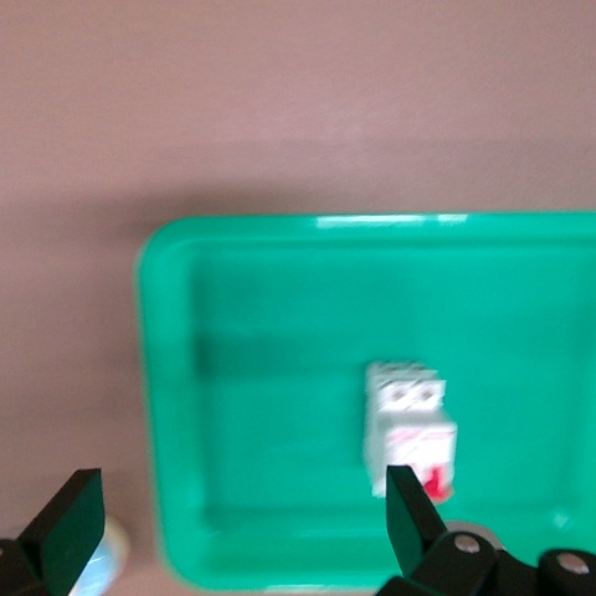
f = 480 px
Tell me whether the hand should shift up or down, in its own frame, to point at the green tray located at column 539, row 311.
up
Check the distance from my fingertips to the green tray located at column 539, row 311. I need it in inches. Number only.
9.8
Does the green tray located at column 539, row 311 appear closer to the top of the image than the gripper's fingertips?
yes
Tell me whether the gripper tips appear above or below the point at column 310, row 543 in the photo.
above
